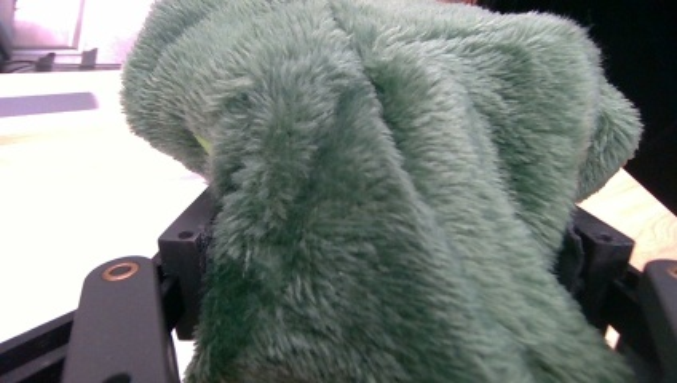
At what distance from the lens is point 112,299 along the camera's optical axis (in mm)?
61

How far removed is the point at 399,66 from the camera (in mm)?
66

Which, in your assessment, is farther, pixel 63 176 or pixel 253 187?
pixel 63 176

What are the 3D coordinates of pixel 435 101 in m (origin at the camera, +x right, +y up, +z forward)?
(0.017, 0.016, 0.063)

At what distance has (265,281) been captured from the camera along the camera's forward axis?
0.203 feet

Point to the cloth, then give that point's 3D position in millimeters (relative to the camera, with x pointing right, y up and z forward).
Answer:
[382, 198], at (8, -1, 60)

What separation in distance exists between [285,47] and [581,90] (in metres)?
0.058

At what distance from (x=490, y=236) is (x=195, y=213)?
6.3 cm

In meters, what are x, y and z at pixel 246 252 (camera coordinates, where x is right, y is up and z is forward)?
(-0.017, -0.011, 0.064)

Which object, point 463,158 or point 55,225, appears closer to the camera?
point 463,158

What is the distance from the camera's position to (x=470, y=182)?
2.41 inches

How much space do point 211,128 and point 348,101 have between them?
0.097ft

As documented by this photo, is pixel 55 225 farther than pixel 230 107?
Yes

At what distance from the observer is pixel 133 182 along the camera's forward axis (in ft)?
0.877

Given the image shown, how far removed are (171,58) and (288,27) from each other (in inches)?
1.14

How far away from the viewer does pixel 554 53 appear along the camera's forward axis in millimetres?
65

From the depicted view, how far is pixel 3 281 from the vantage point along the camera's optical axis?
0.211 metres

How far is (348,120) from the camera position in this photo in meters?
0.064
